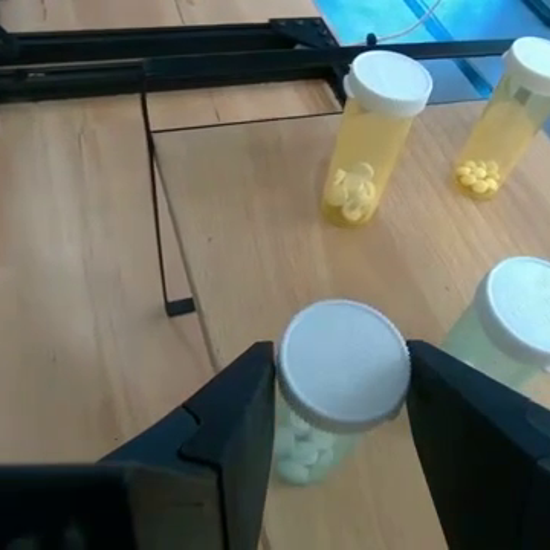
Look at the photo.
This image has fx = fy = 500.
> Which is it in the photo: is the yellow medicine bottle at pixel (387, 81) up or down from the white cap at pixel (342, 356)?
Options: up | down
up
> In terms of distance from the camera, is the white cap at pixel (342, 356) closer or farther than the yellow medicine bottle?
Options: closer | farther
closer
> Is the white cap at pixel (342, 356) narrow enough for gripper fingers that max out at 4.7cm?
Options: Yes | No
Yes
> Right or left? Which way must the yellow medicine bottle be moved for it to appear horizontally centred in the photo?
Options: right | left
left
